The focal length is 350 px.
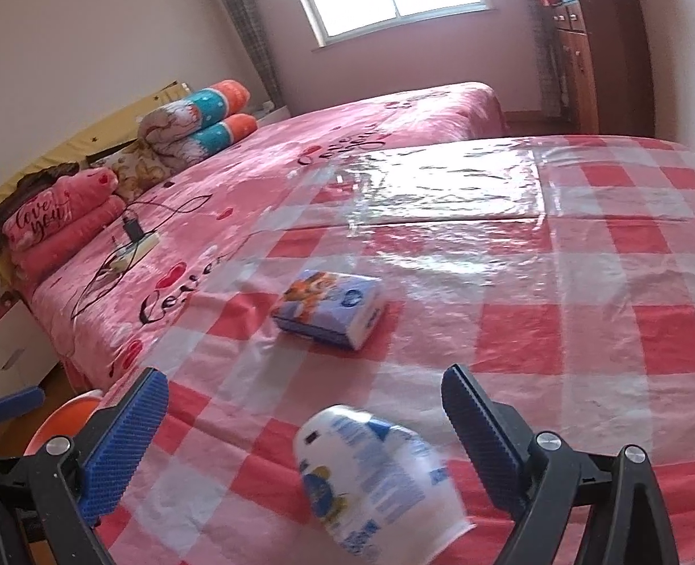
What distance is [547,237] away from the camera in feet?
0.82

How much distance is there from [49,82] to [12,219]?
113.5 centimetres

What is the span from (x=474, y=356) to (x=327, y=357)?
9.6cm

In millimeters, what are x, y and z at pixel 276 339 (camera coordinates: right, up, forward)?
(-54, -43, 261)

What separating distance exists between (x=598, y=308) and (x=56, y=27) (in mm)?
2868

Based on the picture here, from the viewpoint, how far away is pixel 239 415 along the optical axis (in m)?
0.21

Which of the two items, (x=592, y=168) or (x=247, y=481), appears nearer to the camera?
(x=247, y=481)

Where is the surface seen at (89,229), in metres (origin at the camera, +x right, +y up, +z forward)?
(-1.187, 0.245, 1.287)

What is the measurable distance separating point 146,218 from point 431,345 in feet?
4.24

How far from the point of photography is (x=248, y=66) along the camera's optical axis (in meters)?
2.57

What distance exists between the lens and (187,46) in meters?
2.16

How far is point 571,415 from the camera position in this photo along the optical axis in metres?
0.14

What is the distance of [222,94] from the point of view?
1815 millimetres

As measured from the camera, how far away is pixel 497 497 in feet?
0.23

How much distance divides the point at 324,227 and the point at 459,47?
2.39 m

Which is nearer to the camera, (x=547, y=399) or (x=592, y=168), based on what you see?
(x=547, y=399)

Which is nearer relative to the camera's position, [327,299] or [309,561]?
[309,561]

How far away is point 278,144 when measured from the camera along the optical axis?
1.33 m

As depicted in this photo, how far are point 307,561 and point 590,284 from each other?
23.8 cm

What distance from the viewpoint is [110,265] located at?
2.972 ft

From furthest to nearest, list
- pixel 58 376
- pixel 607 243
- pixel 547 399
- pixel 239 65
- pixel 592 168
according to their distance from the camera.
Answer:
pixel 239 65 → pixel 58 376 → pixel 592 168 → pixel 607 243 → pixel 547 399

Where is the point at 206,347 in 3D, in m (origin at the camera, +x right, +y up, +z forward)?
(-0.119, -0.056, 0.277)

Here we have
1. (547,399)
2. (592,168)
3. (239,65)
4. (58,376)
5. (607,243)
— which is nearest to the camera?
(547,399)
